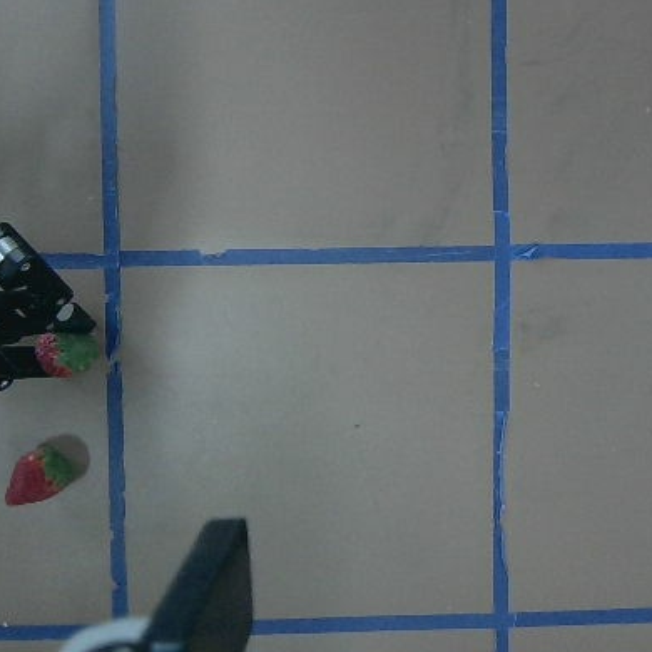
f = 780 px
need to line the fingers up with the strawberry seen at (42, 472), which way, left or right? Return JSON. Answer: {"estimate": "left"}
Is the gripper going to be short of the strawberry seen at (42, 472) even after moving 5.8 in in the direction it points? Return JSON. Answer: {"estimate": true}
